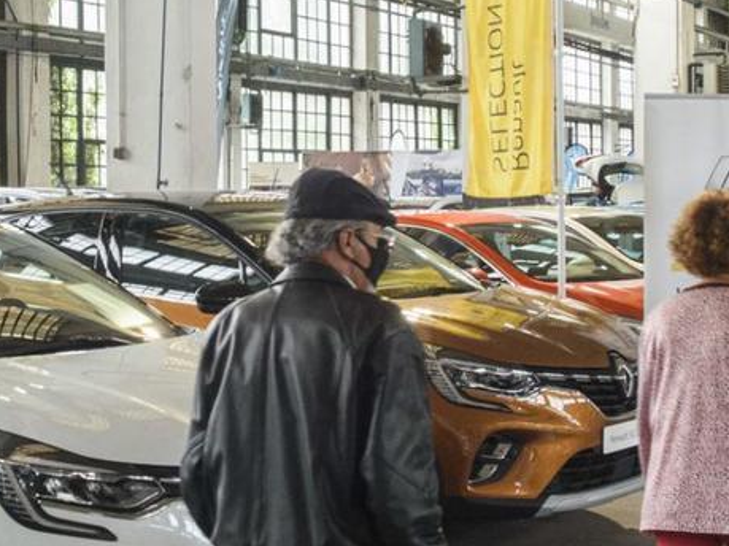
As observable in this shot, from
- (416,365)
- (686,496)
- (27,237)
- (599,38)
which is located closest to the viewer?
(416,365)

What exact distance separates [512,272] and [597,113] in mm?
39752

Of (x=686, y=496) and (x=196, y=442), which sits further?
(x=686, y=496)

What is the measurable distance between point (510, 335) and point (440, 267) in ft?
4.22

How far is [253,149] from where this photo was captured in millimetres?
34433

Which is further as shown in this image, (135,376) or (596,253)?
(596,253)

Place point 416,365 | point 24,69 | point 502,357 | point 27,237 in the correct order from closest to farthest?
1. point 416,365
2. point 27,237
3. point 502,357
4. point 24,69

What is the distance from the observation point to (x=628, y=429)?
686 centimetres

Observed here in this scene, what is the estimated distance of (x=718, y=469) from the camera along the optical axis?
3.99 m

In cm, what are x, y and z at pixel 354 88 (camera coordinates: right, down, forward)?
(-24, -447, 3772)

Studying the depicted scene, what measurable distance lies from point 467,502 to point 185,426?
8.34ft

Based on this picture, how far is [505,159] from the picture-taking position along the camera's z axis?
35.1 feet

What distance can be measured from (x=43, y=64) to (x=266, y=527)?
86.2ft

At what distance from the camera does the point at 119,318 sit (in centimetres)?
526

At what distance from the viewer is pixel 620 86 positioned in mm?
51652

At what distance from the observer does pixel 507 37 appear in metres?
10.8

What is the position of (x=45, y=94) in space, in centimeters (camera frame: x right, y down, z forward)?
(-585, -328, 2824)

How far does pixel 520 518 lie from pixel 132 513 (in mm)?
2994

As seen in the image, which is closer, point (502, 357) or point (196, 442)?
point (196, 442)

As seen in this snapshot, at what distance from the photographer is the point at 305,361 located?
290 centimetres

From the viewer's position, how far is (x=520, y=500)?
21.2 ft

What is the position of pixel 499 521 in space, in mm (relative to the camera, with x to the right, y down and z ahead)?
(624, 1157, 7353)

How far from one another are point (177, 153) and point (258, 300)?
38.8ft
